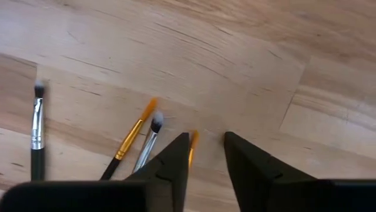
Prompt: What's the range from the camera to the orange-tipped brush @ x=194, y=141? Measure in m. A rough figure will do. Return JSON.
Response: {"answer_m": 0.11}

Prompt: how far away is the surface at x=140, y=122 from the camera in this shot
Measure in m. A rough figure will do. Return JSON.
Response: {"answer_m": 0.11}

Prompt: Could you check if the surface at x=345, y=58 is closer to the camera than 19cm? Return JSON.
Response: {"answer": true}

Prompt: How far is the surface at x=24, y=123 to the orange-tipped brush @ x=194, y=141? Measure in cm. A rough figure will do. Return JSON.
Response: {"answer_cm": 10}

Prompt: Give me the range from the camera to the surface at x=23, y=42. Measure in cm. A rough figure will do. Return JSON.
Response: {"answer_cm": 10}

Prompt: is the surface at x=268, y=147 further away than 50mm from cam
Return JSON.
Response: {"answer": true}

